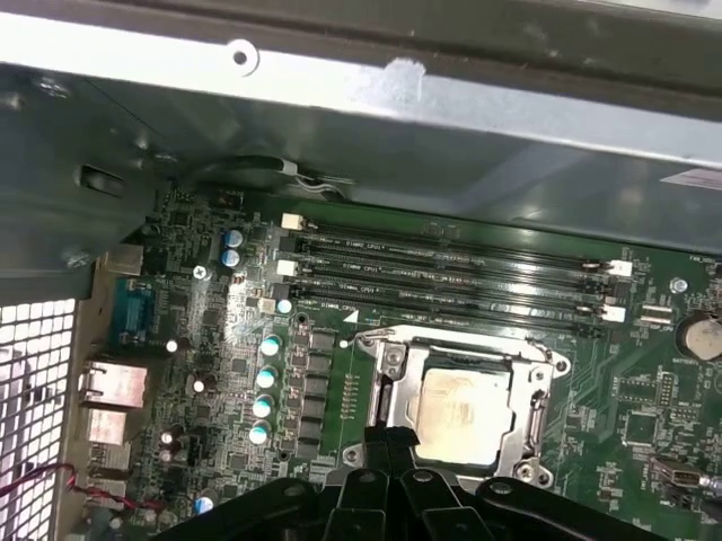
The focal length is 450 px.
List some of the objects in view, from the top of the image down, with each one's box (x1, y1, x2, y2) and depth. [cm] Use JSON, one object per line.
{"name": "green motherboard", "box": [111, 187, 722, 541], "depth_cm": 21.1}
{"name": "red black cable", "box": [0, 463, 165, 511], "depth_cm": 16.1}

